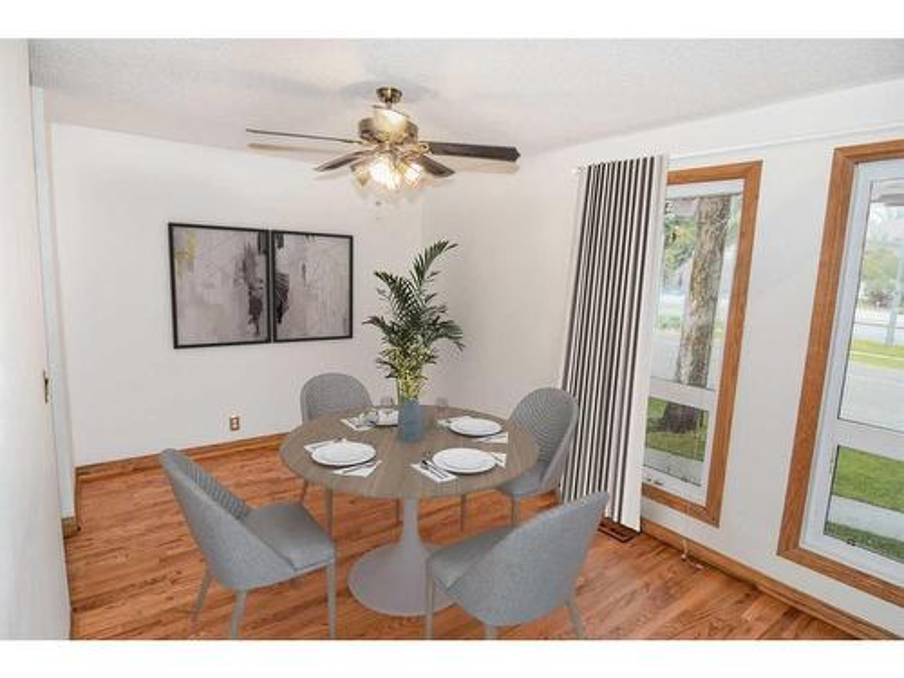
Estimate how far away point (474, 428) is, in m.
2.41
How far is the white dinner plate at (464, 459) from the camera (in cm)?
199.2
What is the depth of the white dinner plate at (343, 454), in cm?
201.9
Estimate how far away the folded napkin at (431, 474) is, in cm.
189.7
